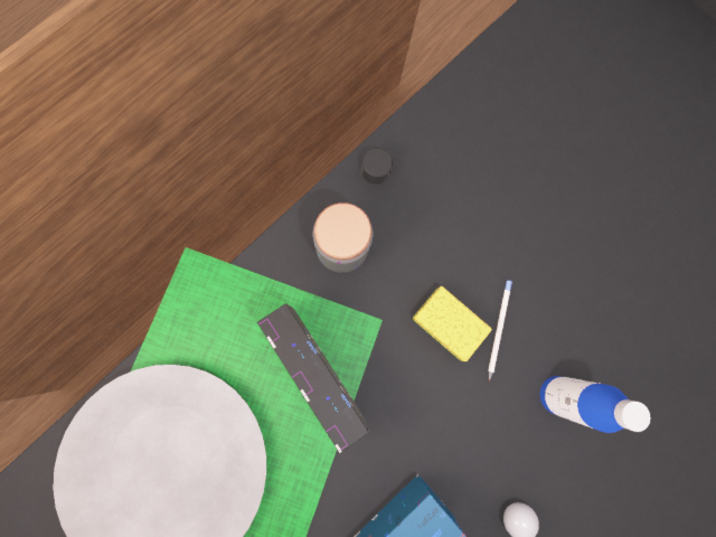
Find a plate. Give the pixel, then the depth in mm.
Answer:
(161, 459), 560 mm

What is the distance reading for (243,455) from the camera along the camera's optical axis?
55.8 centimetres

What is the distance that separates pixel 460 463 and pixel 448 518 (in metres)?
0.093

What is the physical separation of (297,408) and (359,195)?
0.315 m

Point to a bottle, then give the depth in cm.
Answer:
(593, 405), 48.5 cm

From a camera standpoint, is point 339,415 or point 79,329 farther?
point 79,329

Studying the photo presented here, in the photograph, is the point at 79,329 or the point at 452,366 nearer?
the point at 452,366

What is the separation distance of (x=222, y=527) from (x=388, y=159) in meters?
0.532

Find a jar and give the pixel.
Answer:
[342, 237]

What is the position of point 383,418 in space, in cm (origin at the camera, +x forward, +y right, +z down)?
(58.7, 3.4, 20.6)

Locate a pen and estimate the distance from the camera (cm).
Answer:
[499, 329], 60.7 cm

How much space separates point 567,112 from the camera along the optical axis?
671mm

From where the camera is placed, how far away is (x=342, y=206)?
521 millimetres

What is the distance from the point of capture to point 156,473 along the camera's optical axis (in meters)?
0.557

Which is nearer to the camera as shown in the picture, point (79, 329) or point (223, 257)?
point (79, 329)

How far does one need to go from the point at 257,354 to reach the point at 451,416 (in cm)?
28.0

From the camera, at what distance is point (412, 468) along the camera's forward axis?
579 millimetres

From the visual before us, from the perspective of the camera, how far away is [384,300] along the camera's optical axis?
612 mm

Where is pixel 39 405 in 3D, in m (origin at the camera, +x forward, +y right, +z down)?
(1.389, -1.030, 0.443)

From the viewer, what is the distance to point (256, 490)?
0.544 metres

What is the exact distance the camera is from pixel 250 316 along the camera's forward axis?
59.7 cm
